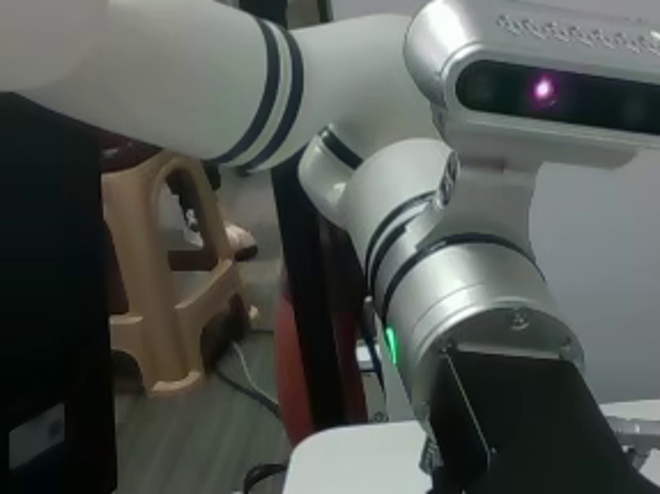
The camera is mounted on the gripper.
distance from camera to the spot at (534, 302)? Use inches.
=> 19
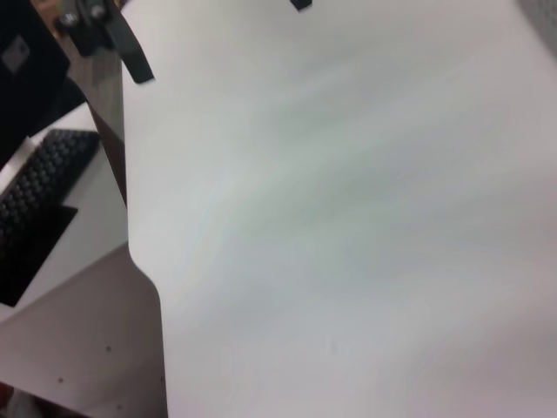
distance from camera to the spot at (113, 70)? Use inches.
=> 81
